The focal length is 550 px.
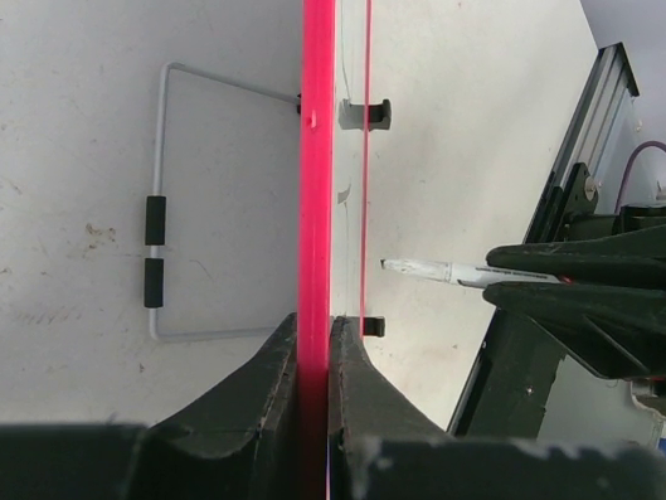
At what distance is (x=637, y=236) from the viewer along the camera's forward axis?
21.9 centimetres

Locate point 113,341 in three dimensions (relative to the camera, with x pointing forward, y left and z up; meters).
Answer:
(0.285, 0.115, -0.048)

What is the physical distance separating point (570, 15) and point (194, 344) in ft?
1.968

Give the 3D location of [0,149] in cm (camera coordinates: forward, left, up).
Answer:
(24.8, 15.1, 4.6)

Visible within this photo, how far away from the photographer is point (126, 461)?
33 mm

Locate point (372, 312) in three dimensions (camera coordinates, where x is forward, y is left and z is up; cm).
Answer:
(42.3, -3.0, -4.9)

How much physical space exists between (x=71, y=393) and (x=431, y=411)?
30.8 cm

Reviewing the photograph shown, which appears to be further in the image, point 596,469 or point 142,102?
point 142,102

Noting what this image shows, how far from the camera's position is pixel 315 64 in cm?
10.6

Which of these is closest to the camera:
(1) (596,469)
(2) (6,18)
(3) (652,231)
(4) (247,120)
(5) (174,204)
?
(1) (596,469)

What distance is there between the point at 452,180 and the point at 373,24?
0.153 m

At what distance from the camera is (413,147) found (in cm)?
45.3

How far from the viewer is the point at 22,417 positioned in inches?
10.05

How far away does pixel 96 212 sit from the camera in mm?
278

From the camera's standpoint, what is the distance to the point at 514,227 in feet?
1.871

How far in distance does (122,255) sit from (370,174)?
20.1 cm

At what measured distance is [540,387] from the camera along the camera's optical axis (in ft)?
2.005

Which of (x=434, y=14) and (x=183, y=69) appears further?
(x=434, y=14)

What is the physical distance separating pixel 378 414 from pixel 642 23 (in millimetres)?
808

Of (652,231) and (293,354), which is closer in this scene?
(293,354)

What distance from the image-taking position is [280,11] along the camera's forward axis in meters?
0.356

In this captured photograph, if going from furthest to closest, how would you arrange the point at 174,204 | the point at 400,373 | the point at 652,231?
the point at 400,373 → the point at 174,204 → the point at 652,231

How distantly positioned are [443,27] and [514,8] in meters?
0.134
